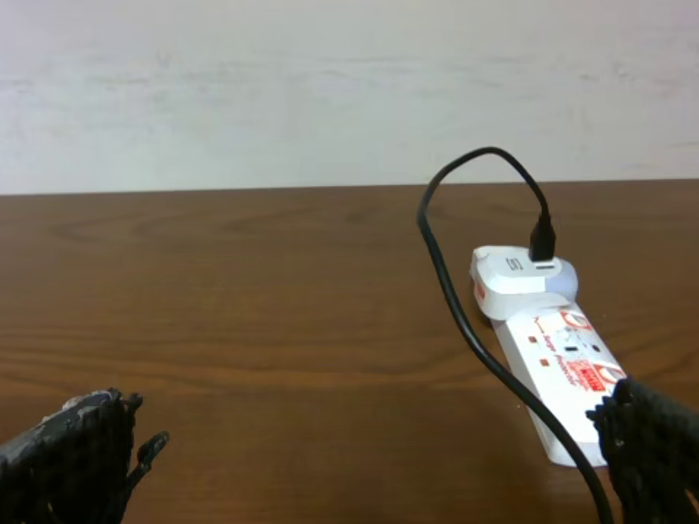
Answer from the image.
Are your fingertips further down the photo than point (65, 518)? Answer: no
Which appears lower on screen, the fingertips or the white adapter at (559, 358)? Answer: the fingertips
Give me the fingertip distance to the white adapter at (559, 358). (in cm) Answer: about 24.6 cm
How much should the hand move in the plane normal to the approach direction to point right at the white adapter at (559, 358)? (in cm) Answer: 12.9 cm right, 11.2 cm down
